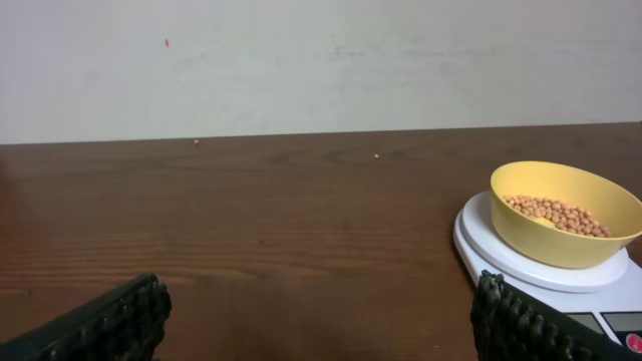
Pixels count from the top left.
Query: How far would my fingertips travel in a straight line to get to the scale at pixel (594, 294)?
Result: Distance is 0.293 meters.
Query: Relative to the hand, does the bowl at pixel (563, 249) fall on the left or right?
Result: I'm going with right.
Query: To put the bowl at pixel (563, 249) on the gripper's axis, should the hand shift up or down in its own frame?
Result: Move down.
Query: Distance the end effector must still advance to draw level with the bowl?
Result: Around 0.136 meters forward.
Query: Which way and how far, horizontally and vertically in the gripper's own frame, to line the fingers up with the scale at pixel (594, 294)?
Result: You'd move 0.227 meters right and 0.131 meters down.
